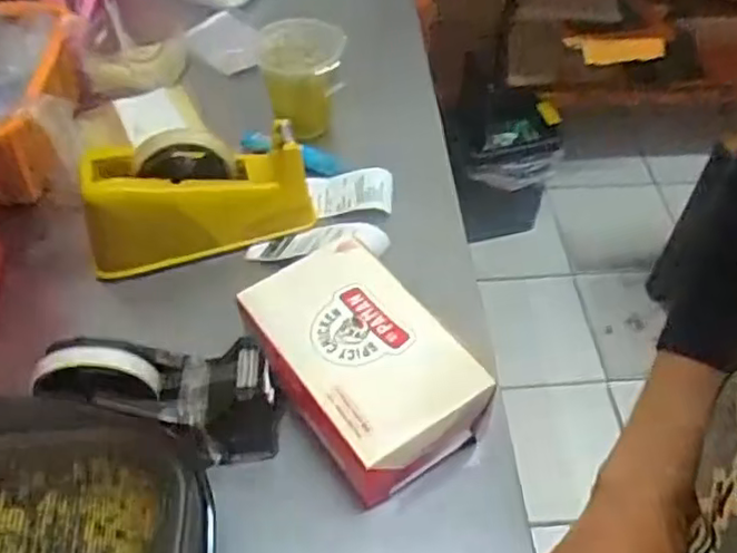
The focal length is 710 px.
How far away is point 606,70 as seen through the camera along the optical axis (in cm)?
159.0

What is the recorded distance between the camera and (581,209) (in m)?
1.846

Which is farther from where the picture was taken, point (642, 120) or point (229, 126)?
point (642, 120)

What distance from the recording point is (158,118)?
709 mm

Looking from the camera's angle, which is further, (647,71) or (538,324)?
(538,324)

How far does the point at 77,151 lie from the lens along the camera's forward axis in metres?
0.713

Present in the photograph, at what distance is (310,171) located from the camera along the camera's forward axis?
2.409 ft

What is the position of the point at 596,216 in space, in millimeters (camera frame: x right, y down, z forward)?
(585, -153, 1845)

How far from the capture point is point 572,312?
73.19 inches

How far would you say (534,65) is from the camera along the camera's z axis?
5.386ft

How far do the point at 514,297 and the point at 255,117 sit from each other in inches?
43.04

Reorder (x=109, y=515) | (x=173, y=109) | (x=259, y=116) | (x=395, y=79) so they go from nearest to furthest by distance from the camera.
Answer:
(x=109, y=515), (x=173, y=109), (x=259, y=116), (x=395, y=79)

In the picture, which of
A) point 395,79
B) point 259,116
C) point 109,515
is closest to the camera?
point 109,515

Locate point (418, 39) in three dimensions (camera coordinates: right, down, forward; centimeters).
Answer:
(10.1, -48.2, 145.8)

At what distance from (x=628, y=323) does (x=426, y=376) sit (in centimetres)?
129.9

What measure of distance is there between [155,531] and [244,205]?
0.288 m

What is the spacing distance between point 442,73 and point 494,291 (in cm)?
55.2

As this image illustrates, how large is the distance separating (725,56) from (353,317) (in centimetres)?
155.8

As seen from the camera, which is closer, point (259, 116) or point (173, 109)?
point (173, 109)

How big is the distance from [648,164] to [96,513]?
1.731 m

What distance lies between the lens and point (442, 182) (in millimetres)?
1758

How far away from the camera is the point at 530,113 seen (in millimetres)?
1656

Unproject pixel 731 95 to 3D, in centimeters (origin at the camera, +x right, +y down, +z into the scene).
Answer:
(88.6, -44.1, 175.6)
